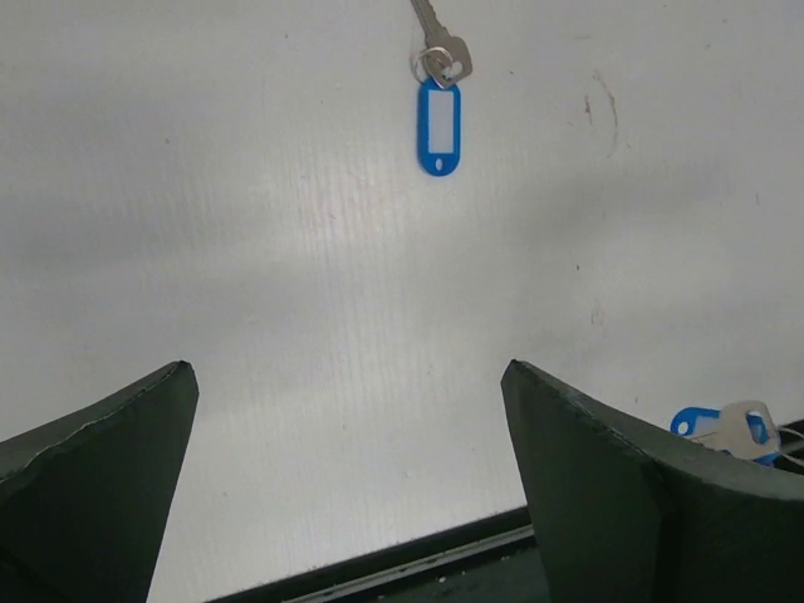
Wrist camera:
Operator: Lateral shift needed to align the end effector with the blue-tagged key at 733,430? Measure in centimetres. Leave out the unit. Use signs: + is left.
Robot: -26.5
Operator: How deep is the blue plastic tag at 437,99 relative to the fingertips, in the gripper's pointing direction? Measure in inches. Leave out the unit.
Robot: 6.7
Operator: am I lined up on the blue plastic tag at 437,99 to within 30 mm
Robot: no
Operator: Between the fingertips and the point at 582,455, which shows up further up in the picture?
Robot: the fingertips
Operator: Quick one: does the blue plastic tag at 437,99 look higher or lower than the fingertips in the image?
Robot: higher
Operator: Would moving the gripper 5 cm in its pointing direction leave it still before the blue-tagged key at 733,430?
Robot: yes
